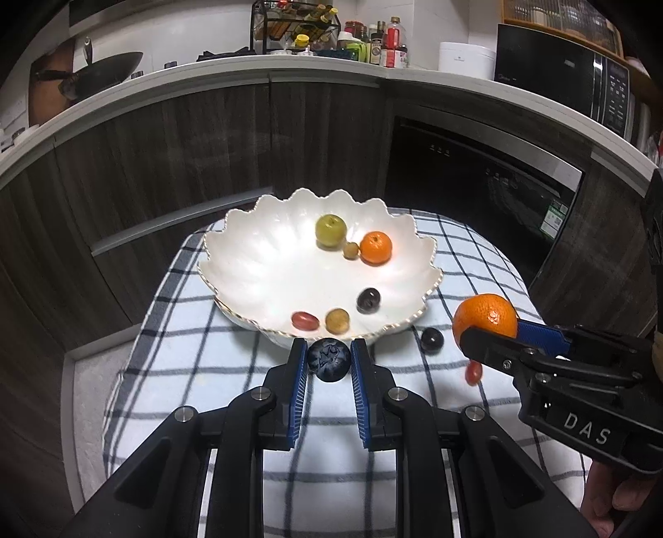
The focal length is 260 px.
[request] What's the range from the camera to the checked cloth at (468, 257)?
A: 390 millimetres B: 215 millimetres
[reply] A
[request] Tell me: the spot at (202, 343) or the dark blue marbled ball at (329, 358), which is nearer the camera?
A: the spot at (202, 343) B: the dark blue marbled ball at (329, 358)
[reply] B
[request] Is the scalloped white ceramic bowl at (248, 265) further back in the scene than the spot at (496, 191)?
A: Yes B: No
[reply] B
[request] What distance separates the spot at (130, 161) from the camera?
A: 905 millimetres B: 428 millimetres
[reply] B
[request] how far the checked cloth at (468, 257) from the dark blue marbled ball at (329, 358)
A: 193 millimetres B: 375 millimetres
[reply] B
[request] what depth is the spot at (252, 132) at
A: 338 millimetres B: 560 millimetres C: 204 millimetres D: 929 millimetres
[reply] B
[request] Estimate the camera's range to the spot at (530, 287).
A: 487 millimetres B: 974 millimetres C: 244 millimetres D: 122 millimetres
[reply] A
